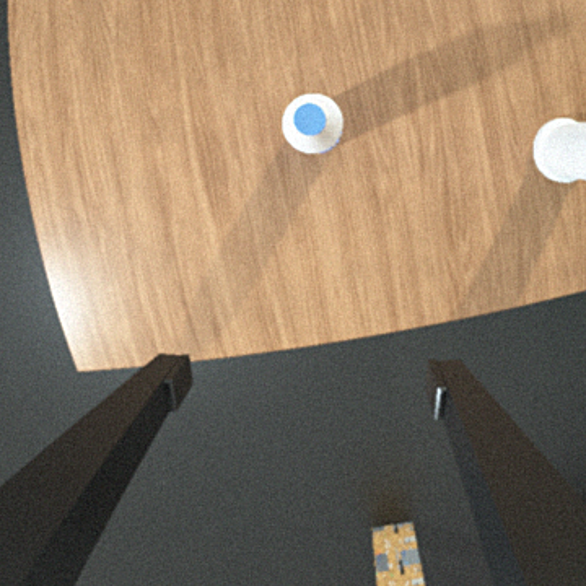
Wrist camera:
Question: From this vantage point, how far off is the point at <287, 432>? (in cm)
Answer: 173.3 cm

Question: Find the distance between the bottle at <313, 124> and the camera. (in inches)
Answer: 15.1 in

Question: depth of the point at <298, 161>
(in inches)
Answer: 23.0 in

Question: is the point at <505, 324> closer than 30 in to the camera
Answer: No

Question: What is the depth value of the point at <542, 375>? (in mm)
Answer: 1572 mm

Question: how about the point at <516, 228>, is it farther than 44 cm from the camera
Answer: Yes

